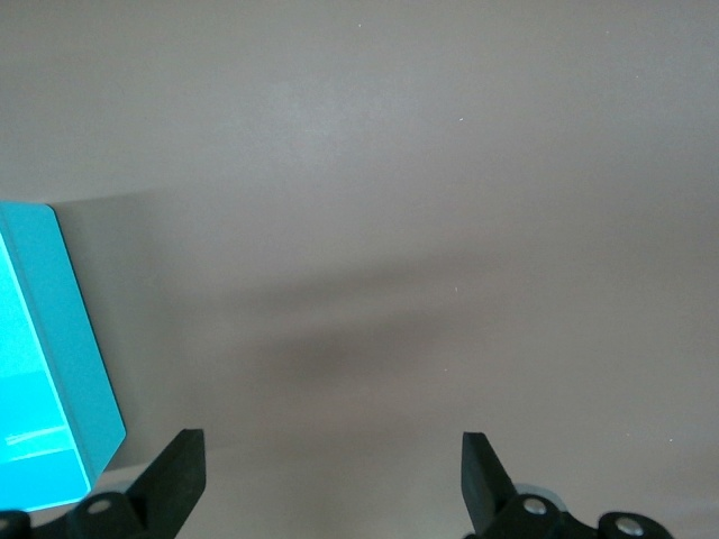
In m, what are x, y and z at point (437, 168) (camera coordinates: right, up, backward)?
(0.087, 0.123, -0.507)

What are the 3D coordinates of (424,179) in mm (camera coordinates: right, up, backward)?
(71, 111, -509)

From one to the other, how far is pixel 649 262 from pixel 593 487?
12.91 inches

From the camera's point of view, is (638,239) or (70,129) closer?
(70,129)

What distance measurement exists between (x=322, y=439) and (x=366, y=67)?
45.9cm

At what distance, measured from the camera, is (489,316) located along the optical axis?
549mm

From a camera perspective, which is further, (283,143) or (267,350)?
(267,350)

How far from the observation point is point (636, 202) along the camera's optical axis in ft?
1.74

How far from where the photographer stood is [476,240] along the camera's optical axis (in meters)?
0.53

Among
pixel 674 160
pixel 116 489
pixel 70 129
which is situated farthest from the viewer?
pixel 116 489

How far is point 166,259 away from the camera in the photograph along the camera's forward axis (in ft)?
1.68

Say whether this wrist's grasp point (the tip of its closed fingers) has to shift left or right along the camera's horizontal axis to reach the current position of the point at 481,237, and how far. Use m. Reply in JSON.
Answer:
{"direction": "right", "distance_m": 0.154}

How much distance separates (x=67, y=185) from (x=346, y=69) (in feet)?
1.11

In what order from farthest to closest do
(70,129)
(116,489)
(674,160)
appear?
(116,489) → (674,160) → (70,129)

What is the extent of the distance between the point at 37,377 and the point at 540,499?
61.2 centimetres

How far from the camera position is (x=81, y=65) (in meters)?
0.46

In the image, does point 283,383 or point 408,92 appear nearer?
point 408,92

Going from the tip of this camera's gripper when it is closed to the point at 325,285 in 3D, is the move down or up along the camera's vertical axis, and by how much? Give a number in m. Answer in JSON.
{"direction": "up", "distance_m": 0.048}

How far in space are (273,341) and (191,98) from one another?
29.5 cm

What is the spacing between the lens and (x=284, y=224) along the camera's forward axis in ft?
1.68

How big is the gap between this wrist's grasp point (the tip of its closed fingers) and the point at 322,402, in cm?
41.2

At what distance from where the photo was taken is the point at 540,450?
59.5 cm

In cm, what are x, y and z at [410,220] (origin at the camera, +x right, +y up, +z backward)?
(5.6, 6.4, -51.8)

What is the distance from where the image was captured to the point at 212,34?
464 millimetres

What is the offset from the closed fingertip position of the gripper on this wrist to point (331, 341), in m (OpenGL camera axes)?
(-0.028, -0.022, -0.380)

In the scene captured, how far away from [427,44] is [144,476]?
49.3 centimetres

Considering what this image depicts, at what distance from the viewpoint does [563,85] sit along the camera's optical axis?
49.6 cm
